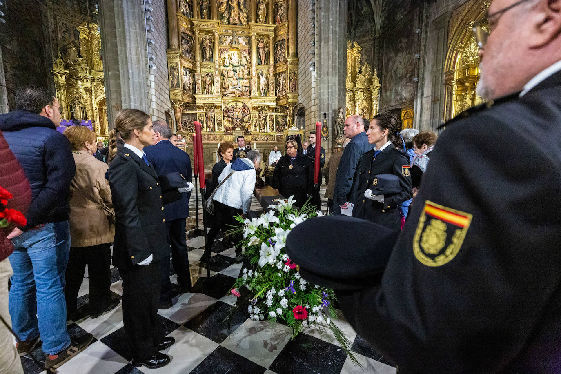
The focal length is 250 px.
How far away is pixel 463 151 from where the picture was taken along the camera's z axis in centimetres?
43

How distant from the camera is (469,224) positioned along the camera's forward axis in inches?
16.0

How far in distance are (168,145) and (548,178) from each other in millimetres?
2997

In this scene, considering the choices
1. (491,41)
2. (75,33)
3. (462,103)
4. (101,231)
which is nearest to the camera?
(491,41)

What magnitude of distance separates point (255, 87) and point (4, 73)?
37.7 feet

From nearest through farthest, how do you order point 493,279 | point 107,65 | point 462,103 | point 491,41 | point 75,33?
point 493,279 < point 491,41 < point 107,65 < point 462,103 < point 75,33

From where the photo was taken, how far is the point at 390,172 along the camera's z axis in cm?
244

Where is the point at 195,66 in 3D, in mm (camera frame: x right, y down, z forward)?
(-5238, -7460, 15539)

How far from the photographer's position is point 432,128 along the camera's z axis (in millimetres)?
11703

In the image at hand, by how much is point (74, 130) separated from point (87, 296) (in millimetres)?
1727

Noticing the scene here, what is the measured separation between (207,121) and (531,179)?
17082 mm

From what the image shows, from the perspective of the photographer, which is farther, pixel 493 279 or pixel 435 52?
pixel 435 52

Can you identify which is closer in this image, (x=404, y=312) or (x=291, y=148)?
(x=404, y=312)

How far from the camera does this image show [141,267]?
1.71 m

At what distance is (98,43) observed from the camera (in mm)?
14492

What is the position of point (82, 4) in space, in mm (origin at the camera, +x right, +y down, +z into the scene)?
(-11344, -10433, 14383)

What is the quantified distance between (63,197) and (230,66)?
1647cm

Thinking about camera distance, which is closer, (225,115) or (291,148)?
(291,148)

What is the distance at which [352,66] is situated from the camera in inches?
701

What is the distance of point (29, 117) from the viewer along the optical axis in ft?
5.48

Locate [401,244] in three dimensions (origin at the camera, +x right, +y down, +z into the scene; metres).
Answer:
(0.23, 0.11, 0.49)

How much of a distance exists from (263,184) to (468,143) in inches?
192

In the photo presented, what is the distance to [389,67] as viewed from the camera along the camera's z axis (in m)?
16.2
